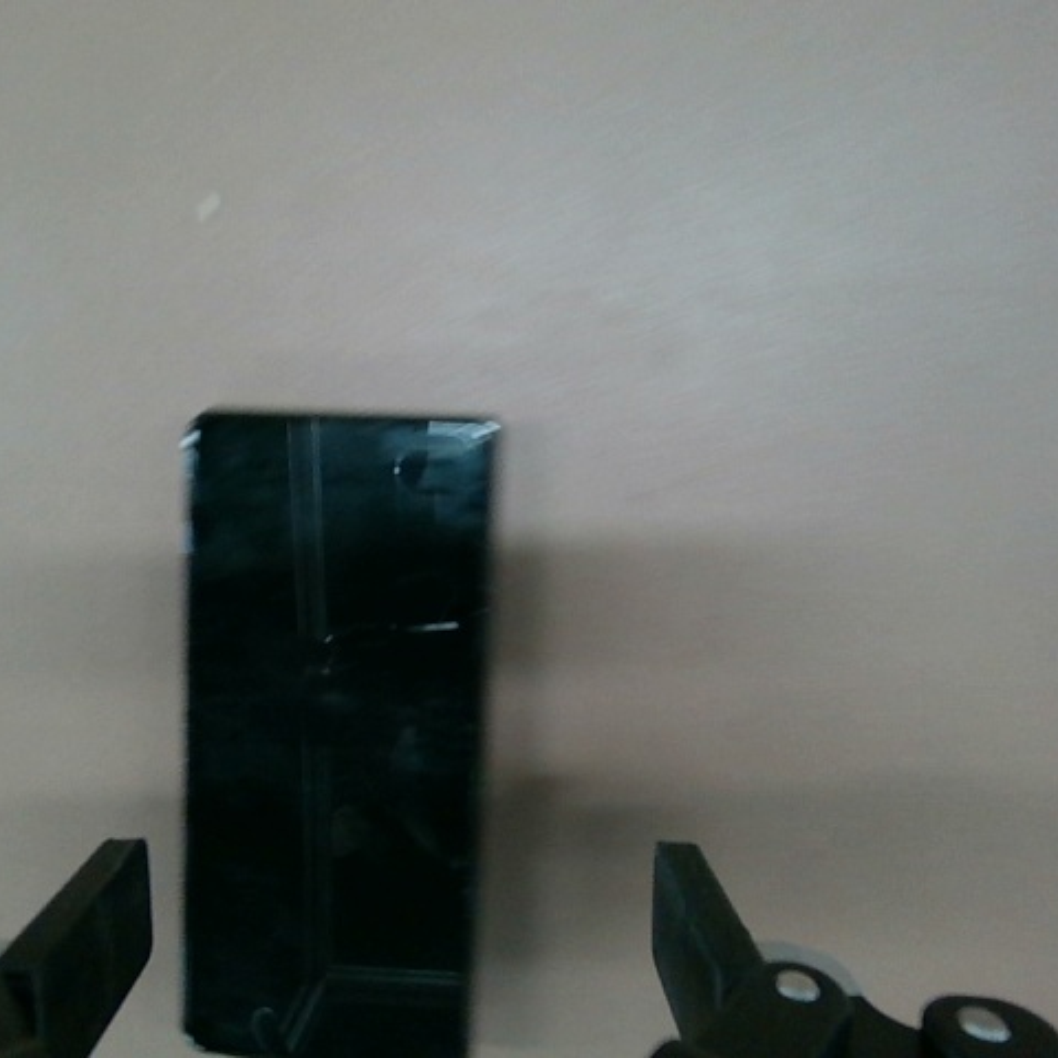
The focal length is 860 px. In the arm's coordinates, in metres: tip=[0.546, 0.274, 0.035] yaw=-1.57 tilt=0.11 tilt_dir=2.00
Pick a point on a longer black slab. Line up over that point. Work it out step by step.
Longer black slab: at (340, 527)
Where the gripper would land: (416, 820)
Gap right in the picture ≈ -0.015 m
Gap up in the picture ≈ 0.063 m
Picture right, in the arm's axes = (cos(yaw), sin(yaw)) = (cos(-1.57), sin(-1.57)) = (0.001, -1.000)
Picture up, in the arm's axes = (-sin(yaw), cos(yaw)) = (1.000, 0.001)
Move = gap right × picture right + gap up × picture up = -0.015 × (0.001, -1.000) + 0.063 × (1.000, 0.001) = (0.063, 0.015) m
Goal = tip + move = (0.546, 0.274) + (0.063, 0.015) = (0.609, 0.289) m
Length of the move = √(0.063² + 0.015²) = 0.065 m
Already lined up (within 0.02 m)? 0.065 ≥ 0.02, so no
